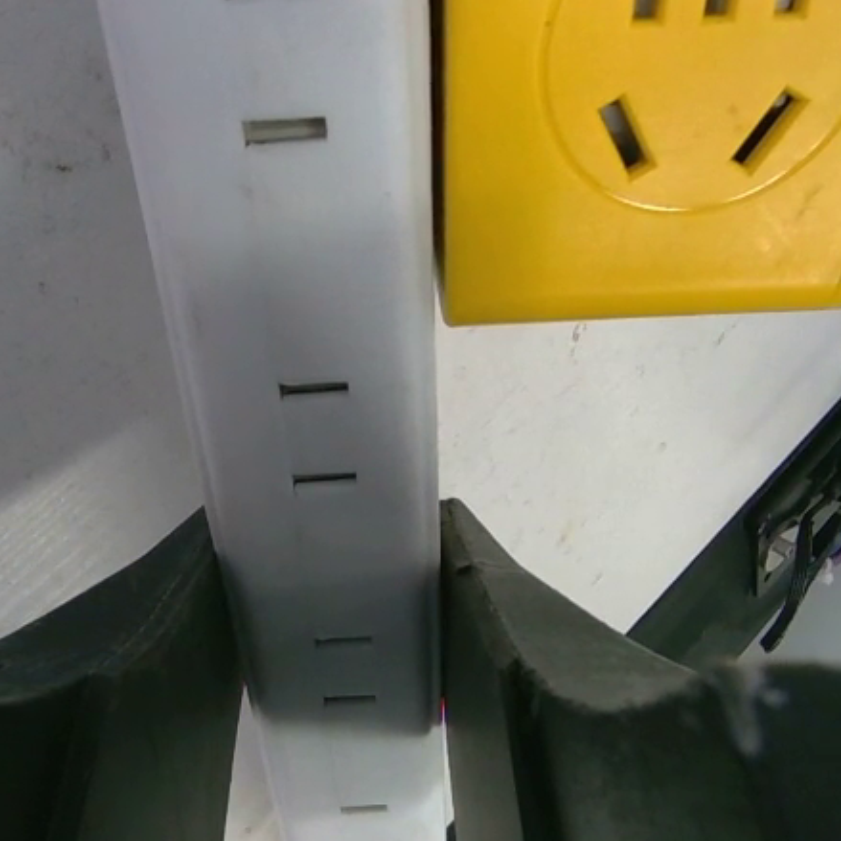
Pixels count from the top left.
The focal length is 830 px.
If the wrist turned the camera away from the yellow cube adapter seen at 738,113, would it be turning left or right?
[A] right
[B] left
B
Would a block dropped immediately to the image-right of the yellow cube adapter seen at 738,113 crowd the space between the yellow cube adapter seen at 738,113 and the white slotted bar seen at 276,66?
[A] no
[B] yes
A
